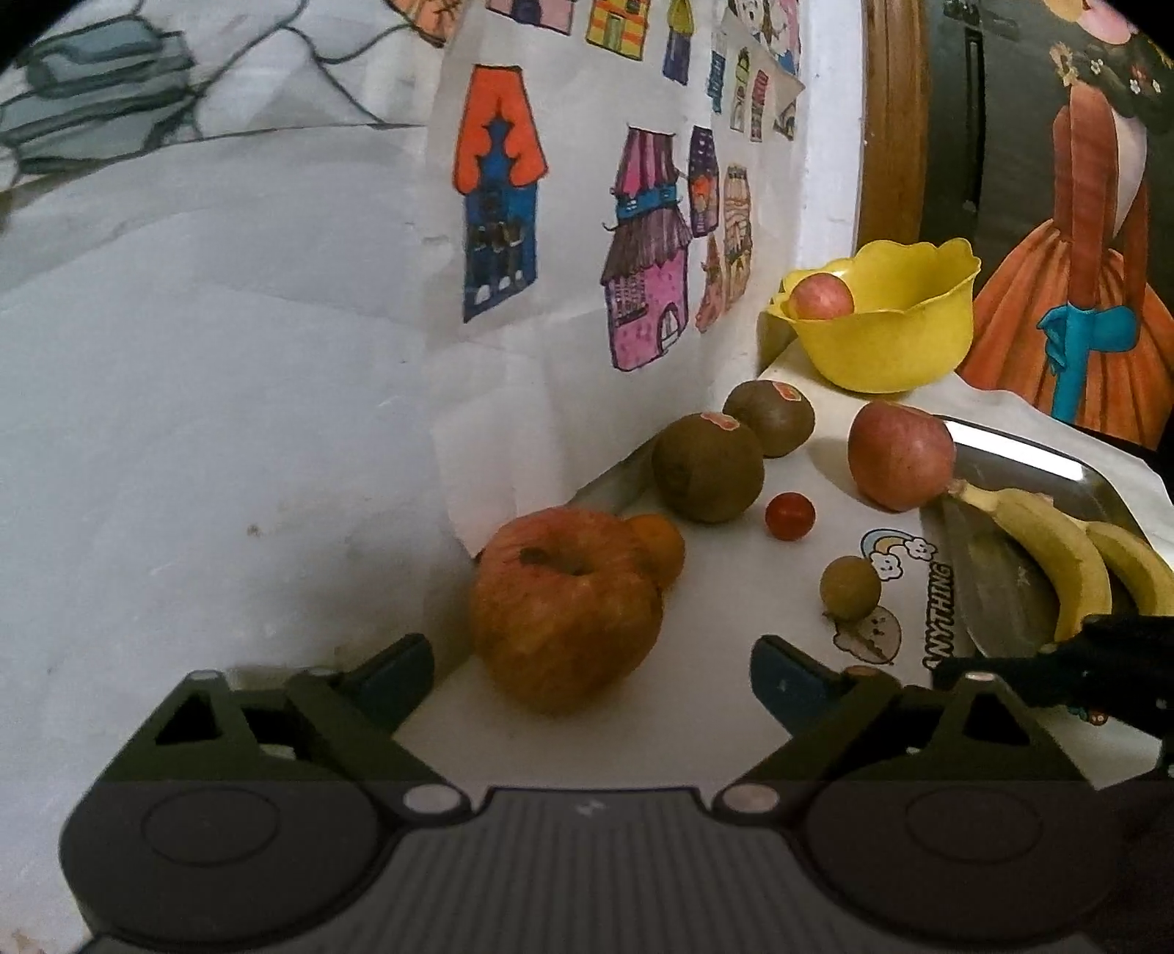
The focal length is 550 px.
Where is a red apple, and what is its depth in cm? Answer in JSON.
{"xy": [569, 607], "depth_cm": 14.8}
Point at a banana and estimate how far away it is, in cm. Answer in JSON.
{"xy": [1045, 531], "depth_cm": 23.3}
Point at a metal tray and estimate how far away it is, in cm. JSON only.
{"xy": [1004, 601], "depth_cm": 21.9}
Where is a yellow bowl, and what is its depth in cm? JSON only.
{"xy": [907, 332], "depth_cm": 35.9}
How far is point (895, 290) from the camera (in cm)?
47.4
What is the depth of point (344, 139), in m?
0.09
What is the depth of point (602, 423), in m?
0.22
